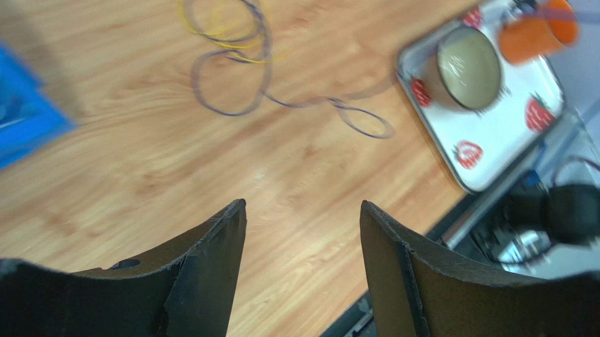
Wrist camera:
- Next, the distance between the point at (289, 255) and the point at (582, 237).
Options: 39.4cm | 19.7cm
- 39.4cm
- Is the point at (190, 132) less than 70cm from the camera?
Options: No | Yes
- Yes
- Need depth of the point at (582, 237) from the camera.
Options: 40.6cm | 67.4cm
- 40.6cm
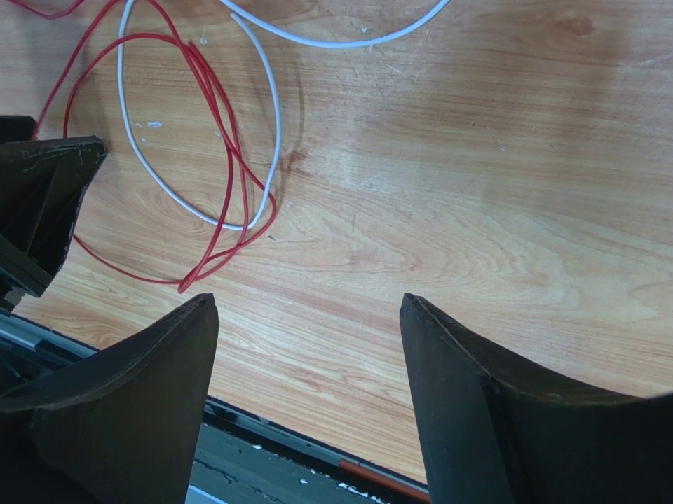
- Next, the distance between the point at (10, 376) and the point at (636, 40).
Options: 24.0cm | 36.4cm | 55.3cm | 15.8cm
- 55.3cm
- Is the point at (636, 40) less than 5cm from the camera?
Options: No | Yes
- No
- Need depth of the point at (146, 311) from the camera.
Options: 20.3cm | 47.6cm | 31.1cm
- 31.1cm
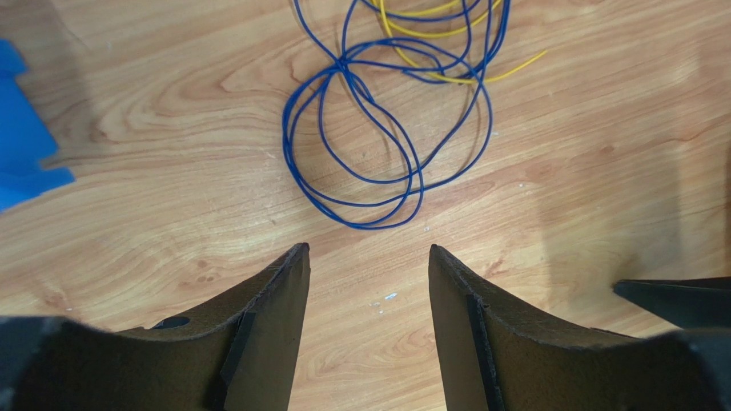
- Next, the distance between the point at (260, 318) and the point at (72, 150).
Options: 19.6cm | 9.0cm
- 19.6cm
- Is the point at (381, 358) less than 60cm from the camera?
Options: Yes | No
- Yes
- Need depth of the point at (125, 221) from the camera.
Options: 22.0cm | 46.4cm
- 22.0cm
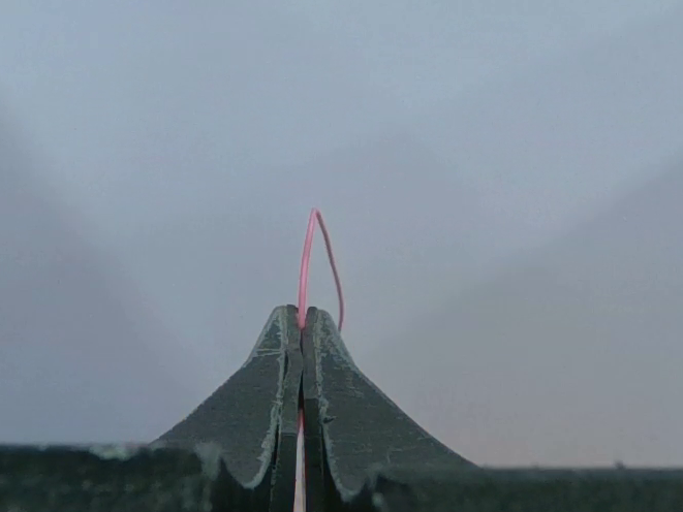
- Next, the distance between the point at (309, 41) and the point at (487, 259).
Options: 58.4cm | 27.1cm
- 27.1cm
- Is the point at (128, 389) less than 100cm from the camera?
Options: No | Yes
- Yes
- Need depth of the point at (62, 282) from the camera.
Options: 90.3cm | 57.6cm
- 57.6cm
